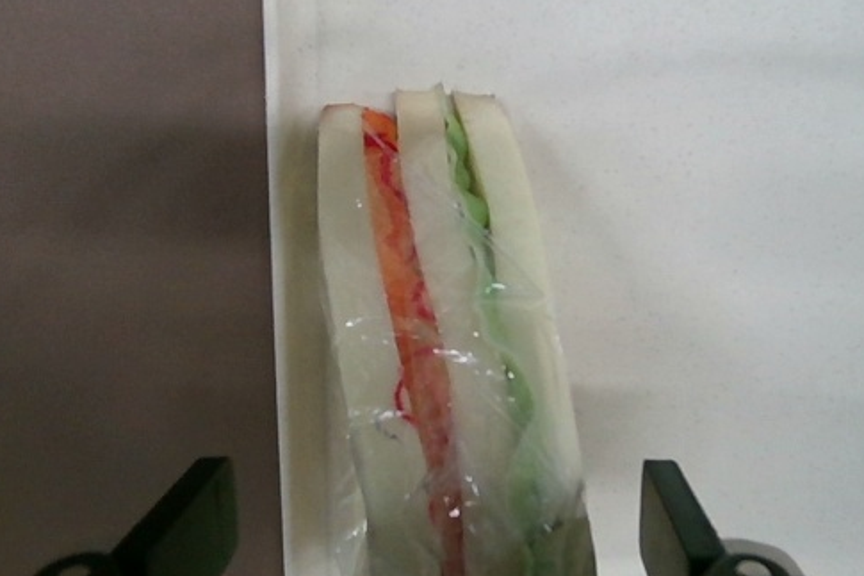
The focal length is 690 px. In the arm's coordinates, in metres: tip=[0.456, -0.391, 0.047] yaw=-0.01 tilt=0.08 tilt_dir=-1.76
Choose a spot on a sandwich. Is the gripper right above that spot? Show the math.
Sandwich: at (437, 329)
Where the gripper would land: (443, 469)
Offset right in the picture ≈ 0.001 m
Offset up in the picture ≈ 0.041 m
Picture right, in the arm's axes = (cos(yaw), sin(yaw)) = (cos(-0.01), sin(-0.01)) = (1.000, -0.010)
Picture up, in the arm's axes = (-sin(yaw), cos(yaw)) = (0.010, 1.000)
Move = offset right × picture right + offset up × picture up = 0.001 × (1.000, -0.010) + 0.041 × (0.010, 1.000) = (0.001, 0.041) m
Target = tip + move = (0.456, -0.391) + (0.001, 0.041) = (0.457, -0.350) m
Length of the move = √(0.001² + 0.041²) = 0.041 m
Lined up (within 0.02 m)? 0.041 ≥ 0.02, so no
